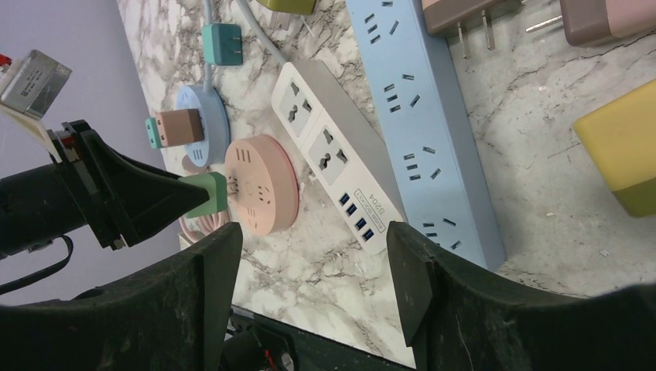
If the gripper stays where it is, which is farther from its fingertips, the yellow plug @ (616, 131) or the green two-prong plug @ (210, 181)?
The green two-prong plug.

Which object is closer to the gripper's fingertips in 3D space, the pink round socket @ (261, 175) or the round blue socket @ (206, 152)?
The pink round socket.

